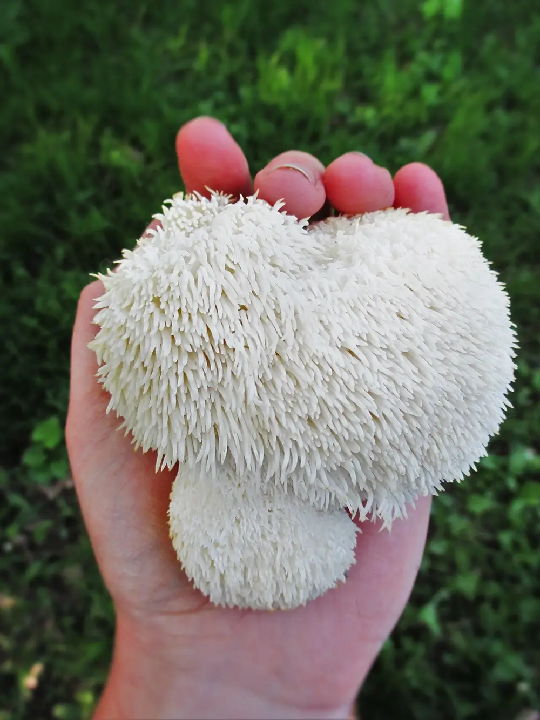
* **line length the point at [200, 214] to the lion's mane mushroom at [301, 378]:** 49 mm
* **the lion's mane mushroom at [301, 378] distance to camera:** 186 mm
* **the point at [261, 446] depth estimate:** 191 mm
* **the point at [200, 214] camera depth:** 192 mm
